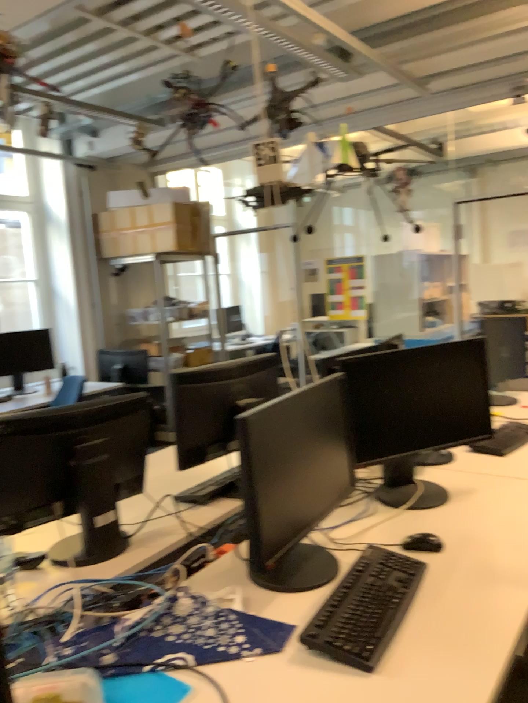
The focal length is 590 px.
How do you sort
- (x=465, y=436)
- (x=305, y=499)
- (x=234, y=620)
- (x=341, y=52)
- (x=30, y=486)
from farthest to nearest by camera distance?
(x=341, y=52) → (x=465, y=436) → (x=30, y=486) → (x=305, y=499) → (x=234, y=620)

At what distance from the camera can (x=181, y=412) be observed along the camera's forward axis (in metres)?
2.08

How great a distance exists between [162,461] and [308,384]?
0.81 meters

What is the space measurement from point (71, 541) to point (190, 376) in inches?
26.2

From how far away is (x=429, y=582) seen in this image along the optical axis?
1464 millimetres

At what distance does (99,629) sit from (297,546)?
2.06 ft

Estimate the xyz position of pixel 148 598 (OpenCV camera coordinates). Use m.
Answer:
(-0.28, 0.60, 1.43)

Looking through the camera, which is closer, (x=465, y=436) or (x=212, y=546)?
(x=212, y=546)

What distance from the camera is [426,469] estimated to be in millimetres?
2281

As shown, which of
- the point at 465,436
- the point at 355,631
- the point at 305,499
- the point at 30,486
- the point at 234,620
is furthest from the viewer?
the point at 465,436

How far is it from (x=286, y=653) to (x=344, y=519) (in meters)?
0.69

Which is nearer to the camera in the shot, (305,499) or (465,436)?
(305,499)

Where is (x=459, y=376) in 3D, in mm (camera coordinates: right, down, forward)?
(667, 92, 2035)

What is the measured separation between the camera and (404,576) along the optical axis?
147 centimetres

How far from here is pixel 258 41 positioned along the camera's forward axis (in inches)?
131

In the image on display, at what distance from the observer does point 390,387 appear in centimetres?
194

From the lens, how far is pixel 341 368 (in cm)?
185

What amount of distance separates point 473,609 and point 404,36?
3.54 meters

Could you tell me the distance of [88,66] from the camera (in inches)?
164

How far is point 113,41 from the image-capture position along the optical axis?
3801 mm

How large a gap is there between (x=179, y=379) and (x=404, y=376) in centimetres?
77

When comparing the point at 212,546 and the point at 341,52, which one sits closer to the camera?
the point at 212,546

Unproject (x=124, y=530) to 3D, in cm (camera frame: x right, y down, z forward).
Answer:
(-46, 59, 192)
